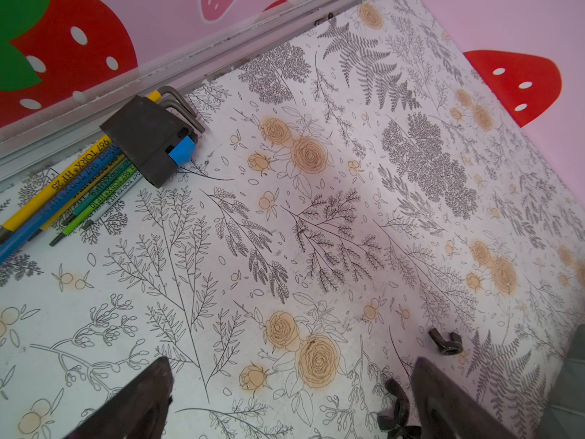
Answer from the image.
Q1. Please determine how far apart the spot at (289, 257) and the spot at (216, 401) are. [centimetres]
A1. 11.7

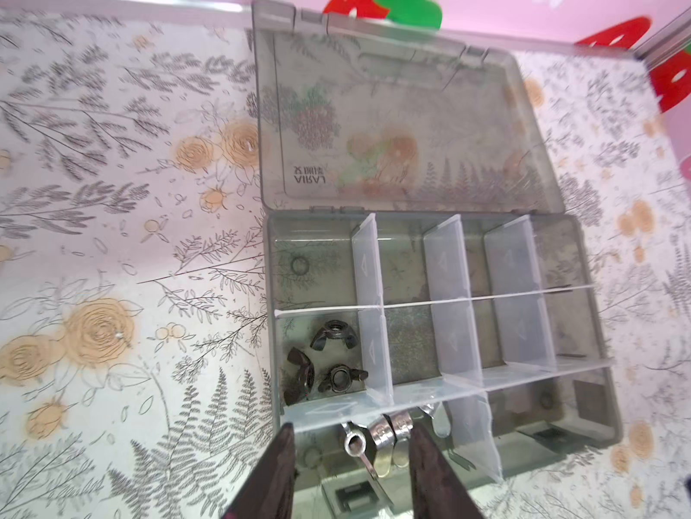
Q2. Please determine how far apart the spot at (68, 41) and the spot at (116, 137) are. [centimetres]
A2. 8.0

